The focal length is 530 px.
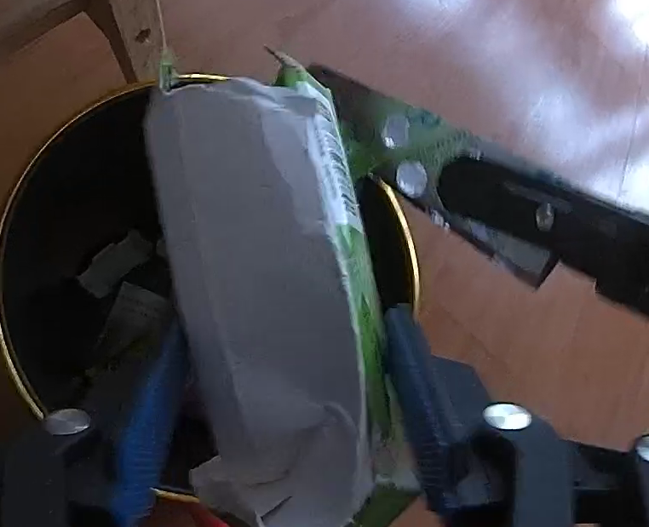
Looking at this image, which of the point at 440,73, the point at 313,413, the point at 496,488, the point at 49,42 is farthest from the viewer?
the point at 440,73

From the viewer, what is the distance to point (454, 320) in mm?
690

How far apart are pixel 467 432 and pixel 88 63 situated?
58.8cm

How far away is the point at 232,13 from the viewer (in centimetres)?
63.0

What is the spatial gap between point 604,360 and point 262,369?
0.870 m

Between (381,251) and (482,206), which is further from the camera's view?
(381,251)

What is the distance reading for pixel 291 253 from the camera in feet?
0.341

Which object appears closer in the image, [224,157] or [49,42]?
[224,157]

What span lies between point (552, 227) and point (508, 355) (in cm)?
62.7

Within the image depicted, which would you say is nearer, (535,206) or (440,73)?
(535,206)

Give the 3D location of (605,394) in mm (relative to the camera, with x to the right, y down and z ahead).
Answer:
(481, 237, 789)

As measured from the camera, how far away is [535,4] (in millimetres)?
977

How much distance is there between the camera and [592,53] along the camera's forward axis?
1.035 metres

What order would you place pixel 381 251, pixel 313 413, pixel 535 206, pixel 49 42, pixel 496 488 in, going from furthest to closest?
pixel 49 42
pixel 381 251
pixel 535 206
pixel 313 413
pixel 496 488

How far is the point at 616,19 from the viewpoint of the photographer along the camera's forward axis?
1.170m

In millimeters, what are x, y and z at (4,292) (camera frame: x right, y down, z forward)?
(-170, 21, 244)

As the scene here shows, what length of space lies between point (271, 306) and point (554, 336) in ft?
2.514

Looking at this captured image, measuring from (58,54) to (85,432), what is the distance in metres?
0.575

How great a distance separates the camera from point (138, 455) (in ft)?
0.248

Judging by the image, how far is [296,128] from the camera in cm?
10.7

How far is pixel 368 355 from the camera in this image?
0.105m

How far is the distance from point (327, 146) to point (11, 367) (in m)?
0.201

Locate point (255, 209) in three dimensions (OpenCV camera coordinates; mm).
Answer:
(-14, -11, 105)
